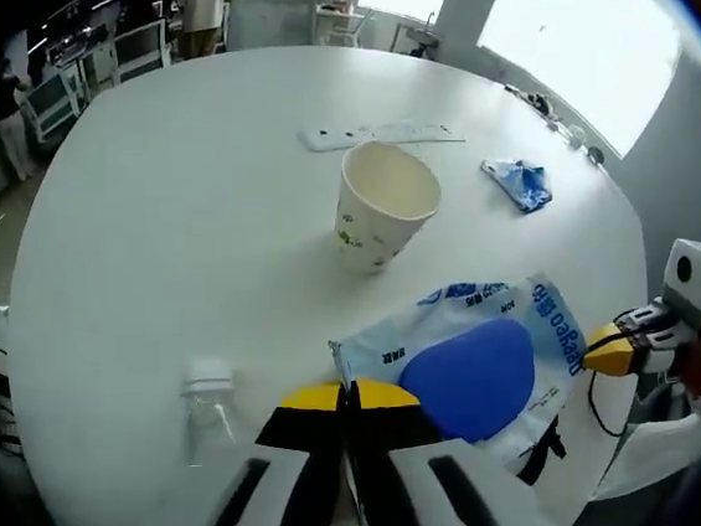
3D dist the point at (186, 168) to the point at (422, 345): 289 mm
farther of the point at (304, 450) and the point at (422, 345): the point at (422, 345)
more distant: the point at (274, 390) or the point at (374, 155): the point at (374, 155)
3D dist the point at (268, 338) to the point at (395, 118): 380 mm
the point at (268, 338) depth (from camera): 169 mm
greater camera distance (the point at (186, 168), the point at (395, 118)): the point at (395, 118)
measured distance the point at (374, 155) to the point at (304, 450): 179 mm
